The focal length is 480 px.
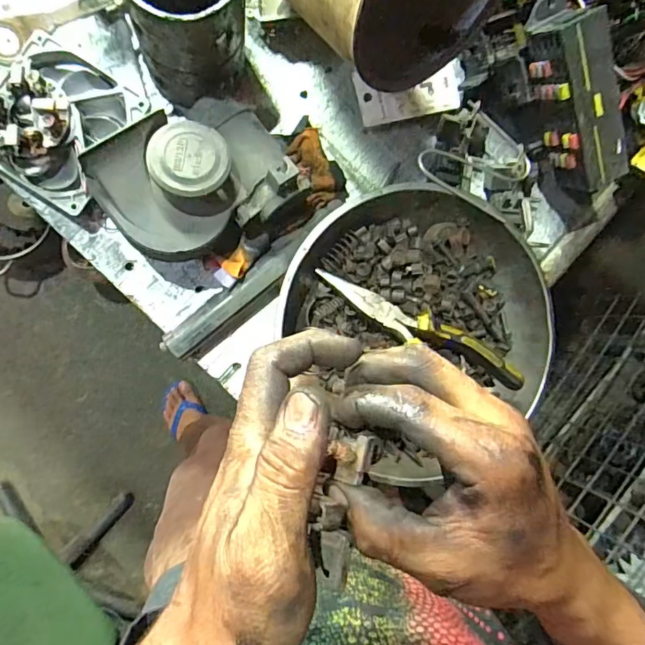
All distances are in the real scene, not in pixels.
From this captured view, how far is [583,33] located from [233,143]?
0.280 m

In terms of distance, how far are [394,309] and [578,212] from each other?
243mm

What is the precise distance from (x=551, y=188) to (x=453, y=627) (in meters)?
0.405

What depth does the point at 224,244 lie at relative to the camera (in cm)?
41.3

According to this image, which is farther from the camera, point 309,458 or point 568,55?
point 568,55

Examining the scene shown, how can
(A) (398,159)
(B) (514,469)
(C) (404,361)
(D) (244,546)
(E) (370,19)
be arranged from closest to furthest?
(D) (244,546) → (B) (514,469) → (C) (404,361) → (E) (370,19) → (A) (398,159)

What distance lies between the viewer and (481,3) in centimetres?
32.8

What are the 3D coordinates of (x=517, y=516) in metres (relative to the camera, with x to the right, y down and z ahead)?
(0.079, 0.078, 0.205)

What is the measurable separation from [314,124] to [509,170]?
0.622ft

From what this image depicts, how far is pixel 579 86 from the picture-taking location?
1.274 feet

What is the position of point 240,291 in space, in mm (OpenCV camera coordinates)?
(-72, -29, 418)

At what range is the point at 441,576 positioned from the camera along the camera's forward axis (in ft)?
0.686

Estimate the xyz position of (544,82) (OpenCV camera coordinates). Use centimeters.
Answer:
(18.6, -20.2, 40.8)

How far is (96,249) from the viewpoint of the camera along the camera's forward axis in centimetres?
42.7

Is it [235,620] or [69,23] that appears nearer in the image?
[235,620]

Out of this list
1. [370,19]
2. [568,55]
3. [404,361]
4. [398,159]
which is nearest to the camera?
[404,361]

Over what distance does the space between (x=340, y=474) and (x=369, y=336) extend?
0.236m

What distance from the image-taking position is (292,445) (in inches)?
7.26

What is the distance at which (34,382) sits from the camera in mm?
1239

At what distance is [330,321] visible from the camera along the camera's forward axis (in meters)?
0.431

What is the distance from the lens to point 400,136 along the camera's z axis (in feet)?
1.562

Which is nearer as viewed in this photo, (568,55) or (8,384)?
(568,55)

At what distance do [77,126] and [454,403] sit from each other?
0.377 m
